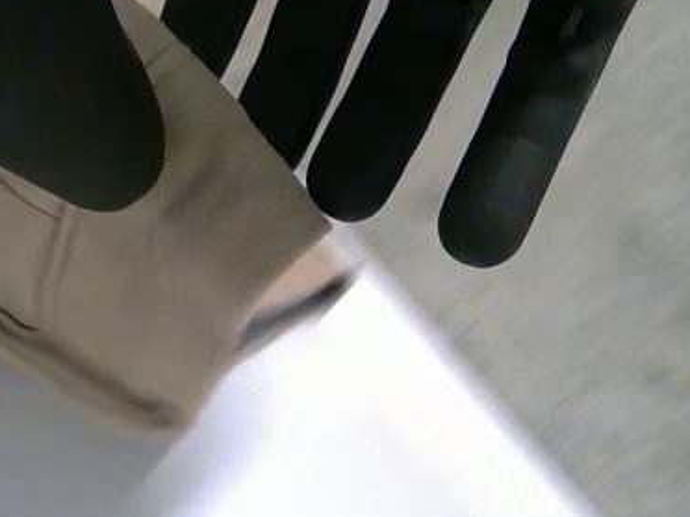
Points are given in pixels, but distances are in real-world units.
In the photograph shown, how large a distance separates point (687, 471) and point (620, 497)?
1.99 inches

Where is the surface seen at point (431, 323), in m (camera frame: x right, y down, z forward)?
(0.067, 0.051, 0.598)

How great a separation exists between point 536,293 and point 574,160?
0.103 meters

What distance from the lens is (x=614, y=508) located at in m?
0.583

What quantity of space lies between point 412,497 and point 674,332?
27.4 cm

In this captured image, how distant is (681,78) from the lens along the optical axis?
0.524 m

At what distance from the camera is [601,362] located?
22.38 inches

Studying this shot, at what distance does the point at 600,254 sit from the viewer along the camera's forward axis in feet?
1.826

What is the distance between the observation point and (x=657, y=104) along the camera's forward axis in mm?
531

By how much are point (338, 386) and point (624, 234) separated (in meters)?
0.264

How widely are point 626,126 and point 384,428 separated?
28.7 centimetres

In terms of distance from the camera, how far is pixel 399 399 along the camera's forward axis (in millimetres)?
453

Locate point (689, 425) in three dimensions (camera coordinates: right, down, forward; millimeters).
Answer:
(245, 120, 560)

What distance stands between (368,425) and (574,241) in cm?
24.7

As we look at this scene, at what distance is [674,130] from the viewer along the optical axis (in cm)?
53.1

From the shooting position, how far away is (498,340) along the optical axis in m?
0.586

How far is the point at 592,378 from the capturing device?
0.573 m

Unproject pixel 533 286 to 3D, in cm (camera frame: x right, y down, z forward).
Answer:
(14.0, 2.1, 57.3)
